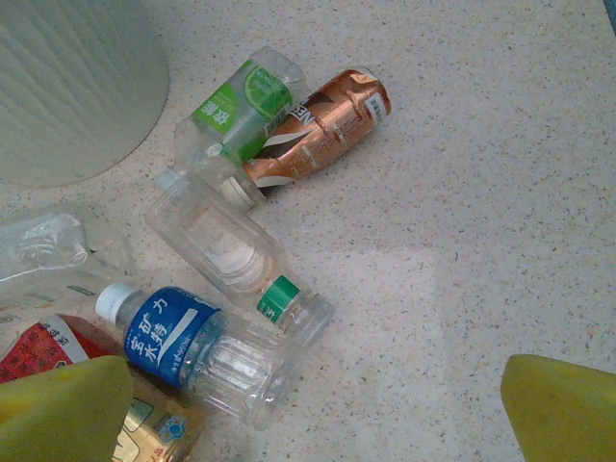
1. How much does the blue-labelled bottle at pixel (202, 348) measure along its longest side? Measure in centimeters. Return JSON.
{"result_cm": 15.7}
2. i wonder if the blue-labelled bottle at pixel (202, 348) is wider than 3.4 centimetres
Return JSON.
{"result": true}
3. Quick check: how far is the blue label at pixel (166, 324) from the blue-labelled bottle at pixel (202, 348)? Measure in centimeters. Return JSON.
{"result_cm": 3.0}
